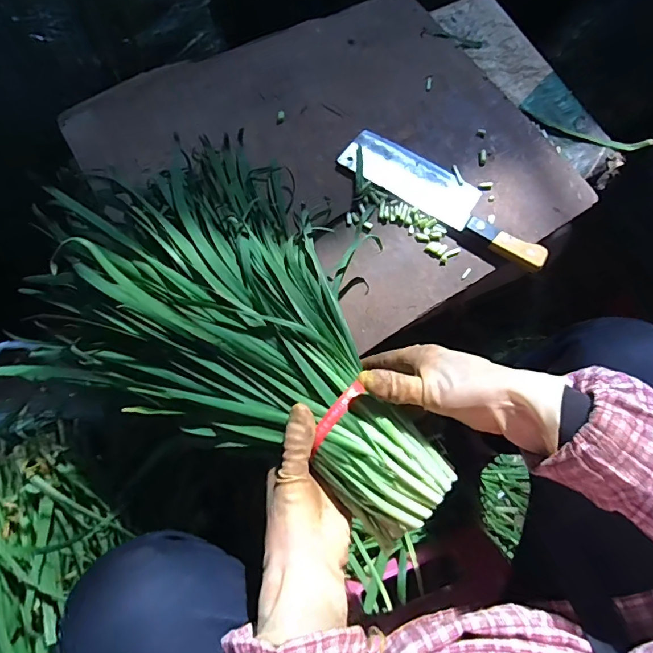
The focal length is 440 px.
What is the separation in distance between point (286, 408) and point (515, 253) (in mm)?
307

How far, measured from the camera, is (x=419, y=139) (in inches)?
21.35

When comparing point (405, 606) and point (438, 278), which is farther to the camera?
point (405, 606)

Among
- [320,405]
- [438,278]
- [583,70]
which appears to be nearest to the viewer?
[320,405]

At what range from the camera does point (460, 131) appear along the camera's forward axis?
53.9cm

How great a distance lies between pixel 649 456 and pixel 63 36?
76.6 centimetres

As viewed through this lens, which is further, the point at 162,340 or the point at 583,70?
the point at 583,70

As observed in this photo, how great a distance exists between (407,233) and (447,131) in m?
0.156

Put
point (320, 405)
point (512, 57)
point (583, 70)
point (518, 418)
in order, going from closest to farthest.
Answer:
point (518, 418) < point (320, 405) < point (512, 57) < point (583, 70)

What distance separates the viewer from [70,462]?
53.9cm

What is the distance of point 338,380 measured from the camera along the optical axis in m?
0.377

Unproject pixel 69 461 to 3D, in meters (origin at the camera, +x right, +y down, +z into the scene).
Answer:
(-0.294, 0.153, 0.538)

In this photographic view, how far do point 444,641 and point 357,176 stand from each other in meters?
0.460

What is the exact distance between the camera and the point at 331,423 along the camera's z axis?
1.211ft

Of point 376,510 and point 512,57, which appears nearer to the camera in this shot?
point 376,510

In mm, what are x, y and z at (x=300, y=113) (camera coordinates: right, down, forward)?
(-32, -280, 553)

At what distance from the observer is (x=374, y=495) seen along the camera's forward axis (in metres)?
0.355

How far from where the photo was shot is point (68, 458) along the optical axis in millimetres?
538

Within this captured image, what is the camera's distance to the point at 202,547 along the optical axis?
436 millimetres

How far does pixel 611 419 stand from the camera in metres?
0.303

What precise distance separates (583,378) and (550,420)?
0.075 metres

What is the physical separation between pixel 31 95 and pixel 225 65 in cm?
25.4

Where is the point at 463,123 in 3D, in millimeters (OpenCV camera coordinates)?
(180, -265, 541)
